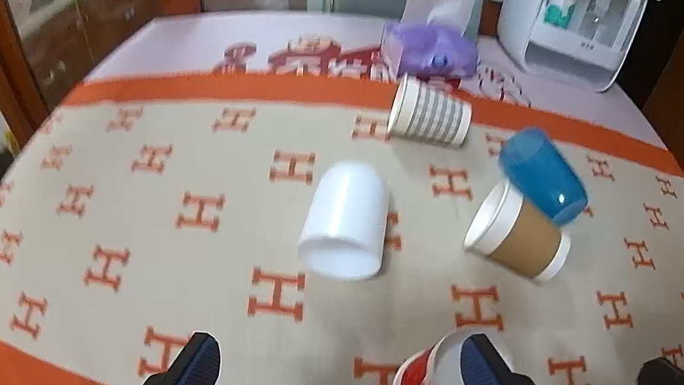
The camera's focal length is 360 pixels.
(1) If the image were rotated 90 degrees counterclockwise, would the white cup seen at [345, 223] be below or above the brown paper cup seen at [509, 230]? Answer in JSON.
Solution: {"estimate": "below"}
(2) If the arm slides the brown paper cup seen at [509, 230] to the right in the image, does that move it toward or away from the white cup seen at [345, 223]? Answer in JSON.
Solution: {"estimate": "away from"}
